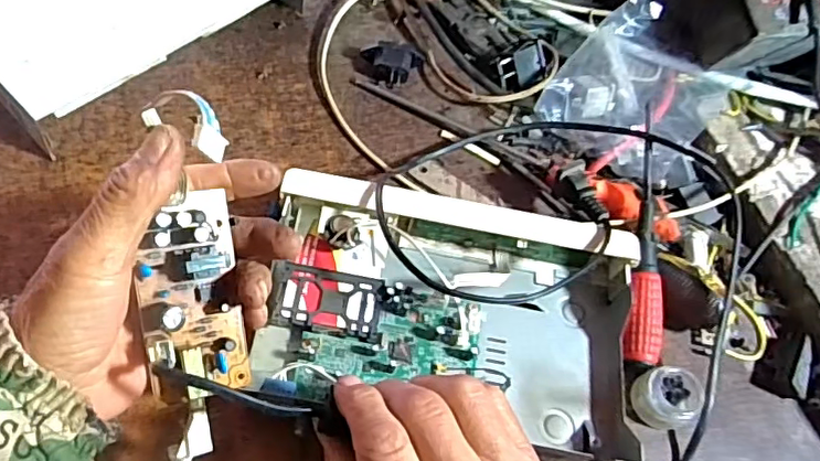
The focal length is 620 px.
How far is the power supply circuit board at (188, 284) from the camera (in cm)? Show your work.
Opposite edges: (190, 190), (215, 383)
True size ~ 9.4 cm
Size in the image = sqrt((215 - 190)**2 + (383 - 190)**2) = 195 px
Depth = focal length * true size / size in the image = 620 * 9.4 / 195 = 29.9 cm
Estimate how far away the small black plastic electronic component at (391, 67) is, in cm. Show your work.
Opposite edges: (359, 59), (423, 59)
True size ~ 4.7 cm
Size in the image = 423 - 359 = 64 px
Depth = focal length * true size / size in the image = 620 * 4.7 / 64 = 45.5 cm
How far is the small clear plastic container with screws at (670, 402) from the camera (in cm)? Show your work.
Opposite edges: (628, 398), (704, 398)
True size ~ 4.5 cm
Size in the image = 704 - 628 = 76 px
Depth = focal length * true size / size in the image = 620 * 4.5 / 76 = 36.7 cm
